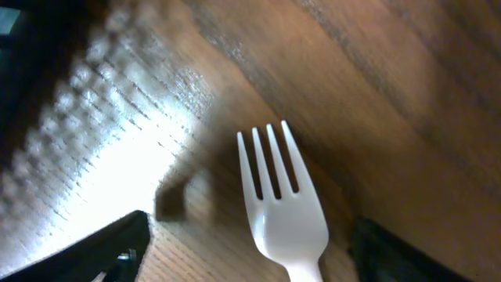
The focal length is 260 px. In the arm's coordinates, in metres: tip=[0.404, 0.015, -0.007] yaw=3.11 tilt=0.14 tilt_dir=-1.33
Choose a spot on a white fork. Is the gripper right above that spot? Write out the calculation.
White fork: at (279, 207)
Going straight down, the gripper lands at: (248, 226)
Offset right in the image ≈ 0.012 m
Offset up in the image ≈ 0.009 m
Image right, in the arm's axes = (cos(yaw), sin(yaw)) = (cos(3.11), sin(3.11)) = (-1.000, 0.032)
Image up, in the arm's axes = (-sin(yaw), cos(yaw)) = (-0.032, -1.000)
Move = offset right × image right + offset up × image up = 0.012 × (-1.000, 0.032) + 0.009 × (-0.032, -1.000) = (-0.012, -0.009) m
Target = tip + move = (0.404, 0.015) + (-0.012, -0.009) = (0.392, 0.006) m
Distance to move = √((-0.012)² + (-0.009)²) = 0.015 m
Lined up (within 0.02 m)? 0.015 < 0.02, so yes
